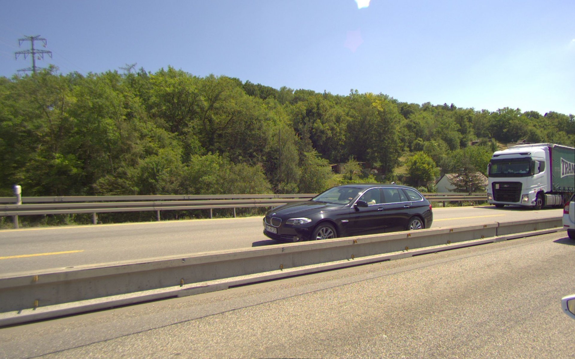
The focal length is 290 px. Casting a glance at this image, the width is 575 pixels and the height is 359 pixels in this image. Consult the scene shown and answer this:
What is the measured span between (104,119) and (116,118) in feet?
11.5

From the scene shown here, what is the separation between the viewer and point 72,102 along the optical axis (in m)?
45.7

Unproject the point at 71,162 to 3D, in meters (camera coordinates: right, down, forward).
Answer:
(-34.69, -2.94, 46.87)

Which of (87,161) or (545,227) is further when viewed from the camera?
(87,161)

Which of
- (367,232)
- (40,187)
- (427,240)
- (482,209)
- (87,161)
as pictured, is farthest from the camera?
(87,161)

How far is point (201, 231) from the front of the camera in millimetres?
8585

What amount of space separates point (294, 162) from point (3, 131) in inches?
1989

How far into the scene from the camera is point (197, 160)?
157 ft

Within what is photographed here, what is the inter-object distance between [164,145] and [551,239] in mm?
46285

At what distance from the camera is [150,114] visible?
58064 mm

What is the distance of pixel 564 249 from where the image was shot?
6.92 meters

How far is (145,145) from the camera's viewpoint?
181 feet

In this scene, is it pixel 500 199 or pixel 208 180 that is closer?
pixel 500 199

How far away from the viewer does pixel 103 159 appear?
46126 millimetres

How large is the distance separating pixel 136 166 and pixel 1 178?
20332 mm

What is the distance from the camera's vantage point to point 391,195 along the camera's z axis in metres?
8.02

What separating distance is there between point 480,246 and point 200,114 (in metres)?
57.2

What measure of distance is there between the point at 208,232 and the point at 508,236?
8411 millimetres

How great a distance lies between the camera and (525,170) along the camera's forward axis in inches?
737

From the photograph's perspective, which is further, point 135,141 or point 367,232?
point 135,141

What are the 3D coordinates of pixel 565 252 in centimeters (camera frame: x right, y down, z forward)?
(612, 151, 653)

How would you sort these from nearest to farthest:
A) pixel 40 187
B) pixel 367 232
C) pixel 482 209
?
pixel 367 232
pixel 482 209
pixel 40 187

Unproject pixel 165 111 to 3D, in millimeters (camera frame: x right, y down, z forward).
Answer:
(-24359, -13277, 57746)
